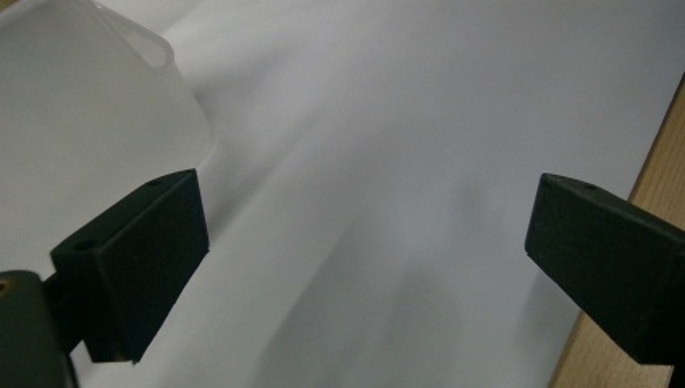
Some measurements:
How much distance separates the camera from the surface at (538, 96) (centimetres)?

16.5

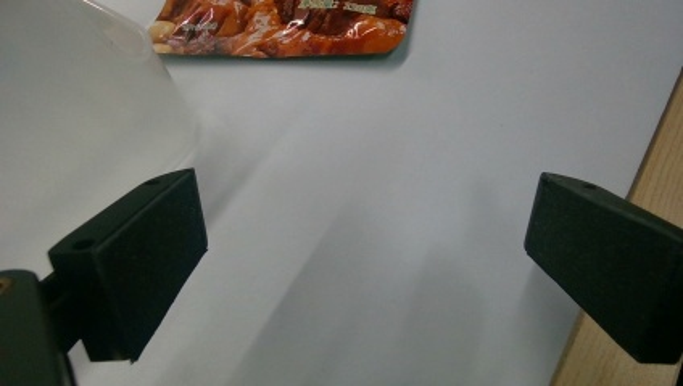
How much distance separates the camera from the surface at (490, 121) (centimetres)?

14.9

